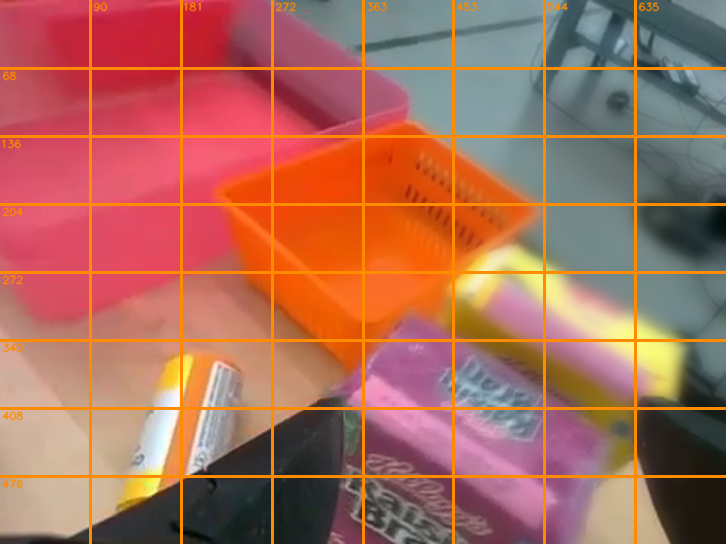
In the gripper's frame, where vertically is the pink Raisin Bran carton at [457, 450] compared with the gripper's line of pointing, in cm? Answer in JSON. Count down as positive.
{"down_cm": 2.5}
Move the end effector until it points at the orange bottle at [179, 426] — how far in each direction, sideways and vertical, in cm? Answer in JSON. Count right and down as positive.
{"right_cm": -10.8, "down_cm": 5.8}
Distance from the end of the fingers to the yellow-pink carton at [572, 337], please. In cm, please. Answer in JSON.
{"value_cm": 7.4}
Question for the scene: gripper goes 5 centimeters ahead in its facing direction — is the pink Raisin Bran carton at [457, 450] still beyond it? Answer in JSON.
{"value": false}
